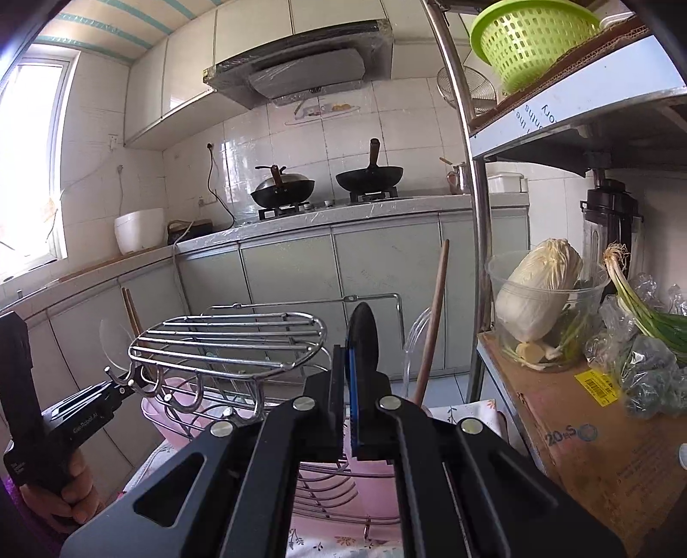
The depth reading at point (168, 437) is 19.3 cm.
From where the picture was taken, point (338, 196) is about 148.1 cm away.
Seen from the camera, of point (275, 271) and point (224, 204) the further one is point (224, 204).
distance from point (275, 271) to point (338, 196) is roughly 67.6 cm
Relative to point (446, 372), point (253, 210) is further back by 47.8 cm.
